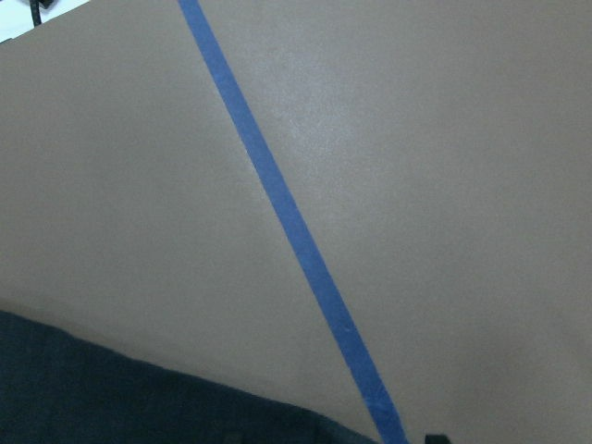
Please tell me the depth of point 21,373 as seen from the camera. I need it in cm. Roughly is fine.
Roughly 19 centimeters.

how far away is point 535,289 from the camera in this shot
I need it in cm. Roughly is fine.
About 18 centimeters.

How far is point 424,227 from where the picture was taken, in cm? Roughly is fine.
Point 424,227 sits about 19 centimeters away.

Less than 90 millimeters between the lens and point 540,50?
No

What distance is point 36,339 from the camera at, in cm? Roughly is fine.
That's 19 centimeters.

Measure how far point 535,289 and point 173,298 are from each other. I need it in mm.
Approximately 155 millimeters.

